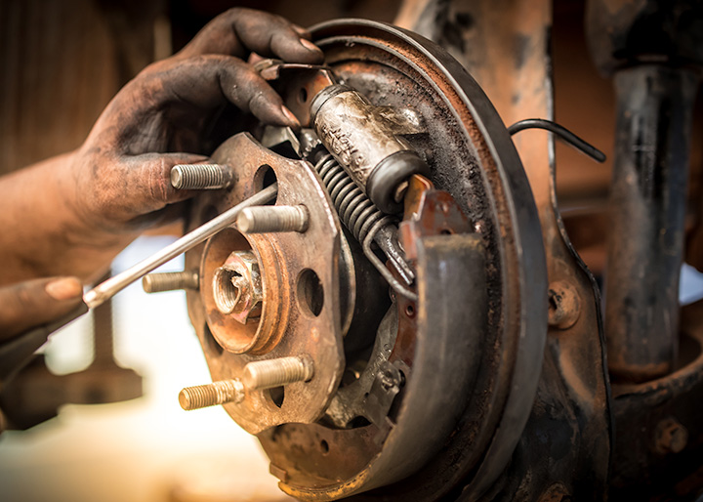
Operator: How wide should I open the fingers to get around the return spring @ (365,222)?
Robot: Around 1.6 cm.
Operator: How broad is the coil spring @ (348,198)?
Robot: Around 1.4 cm.
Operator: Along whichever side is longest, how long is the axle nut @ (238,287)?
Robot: Around 3.5 cm.
